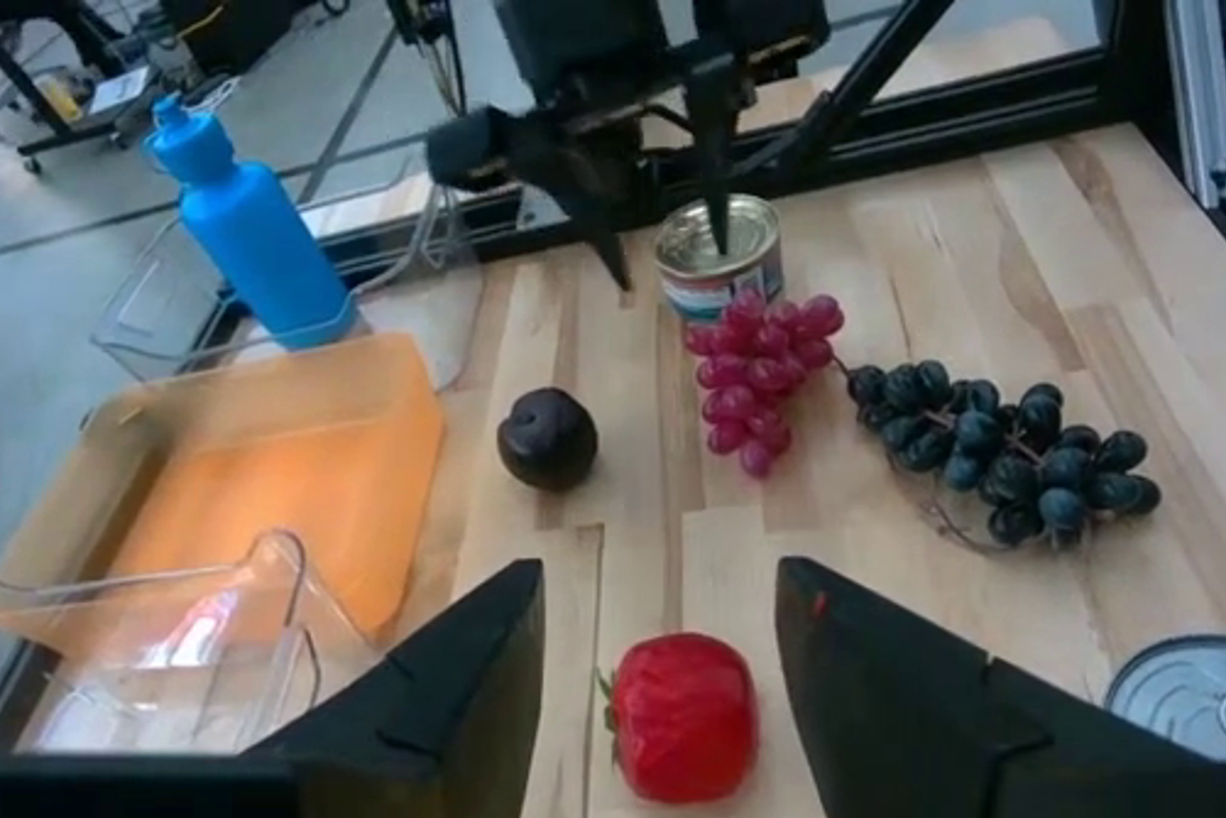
Prompt: For my lab report, what is the width of the red fruit at (686, 718)?
[a] 0.058m
[b] 0.031m
Response: [a]

Prompt: What is the depth value of the red fruit at (686, 718)?
[a] 0.304m
[b] 2.867m
[c] 0.642m
[d] 1.356m
Response: [a]

